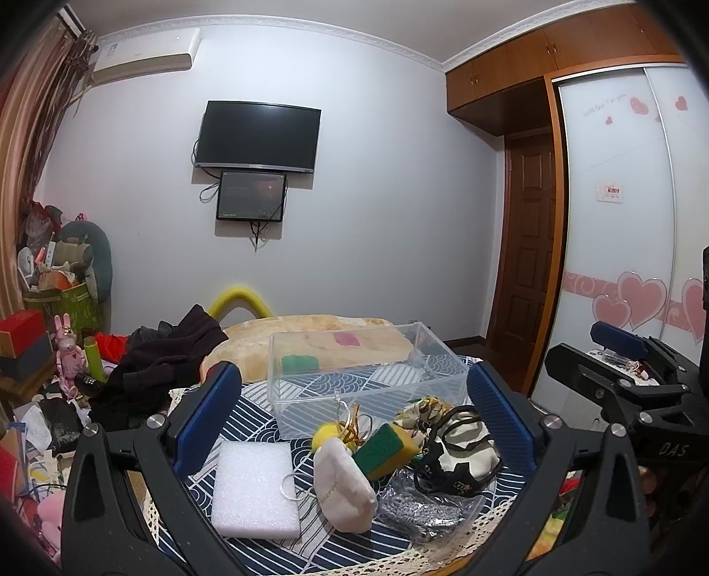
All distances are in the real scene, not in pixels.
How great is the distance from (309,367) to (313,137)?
4.917 ft

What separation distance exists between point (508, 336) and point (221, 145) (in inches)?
102.95

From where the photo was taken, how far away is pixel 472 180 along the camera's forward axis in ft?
6.77

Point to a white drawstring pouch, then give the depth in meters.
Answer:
(344, 485), 0.170 meters

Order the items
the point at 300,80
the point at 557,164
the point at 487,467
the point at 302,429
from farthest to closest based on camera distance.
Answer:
1. the point at 300,80
2. the point at 557,164
3. the point at 302,429
4. the point at 487,467

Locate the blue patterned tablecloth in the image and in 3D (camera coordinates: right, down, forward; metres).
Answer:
[252,398], at (-0.148, 0.161, 0.352)

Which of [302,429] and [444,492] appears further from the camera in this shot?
[302,429]

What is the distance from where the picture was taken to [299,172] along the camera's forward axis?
1531 millimetres

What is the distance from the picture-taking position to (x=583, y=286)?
1.01 m

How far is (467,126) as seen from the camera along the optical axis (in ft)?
6.40

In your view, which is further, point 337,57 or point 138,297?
point 337,57

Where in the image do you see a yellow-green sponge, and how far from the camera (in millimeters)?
(385, 449), 235 millimeters

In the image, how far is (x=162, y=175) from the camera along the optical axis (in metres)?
1.24

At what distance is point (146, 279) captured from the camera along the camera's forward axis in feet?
4.33

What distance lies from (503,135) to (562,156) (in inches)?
50.27

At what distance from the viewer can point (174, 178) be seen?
1273 mm

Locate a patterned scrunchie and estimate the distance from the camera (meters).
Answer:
(420, 410), 0.296 meters

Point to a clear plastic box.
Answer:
[354,376]

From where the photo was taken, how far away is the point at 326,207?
5.481 ft

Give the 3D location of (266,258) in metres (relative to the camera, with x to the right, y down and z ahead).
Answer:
(-0.538, -0.178, 1.600)

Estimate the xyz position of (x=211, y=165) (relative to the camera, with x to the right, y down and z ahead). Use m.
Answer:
(-0.826, -0.696, 1.297)

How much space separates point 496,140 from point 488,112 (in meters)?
0.53

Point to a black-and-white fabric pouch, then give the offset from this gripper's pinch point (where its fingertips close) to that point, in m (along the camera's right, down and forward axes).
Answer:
(460,451), offset (0.117, 0.148, 0.116)
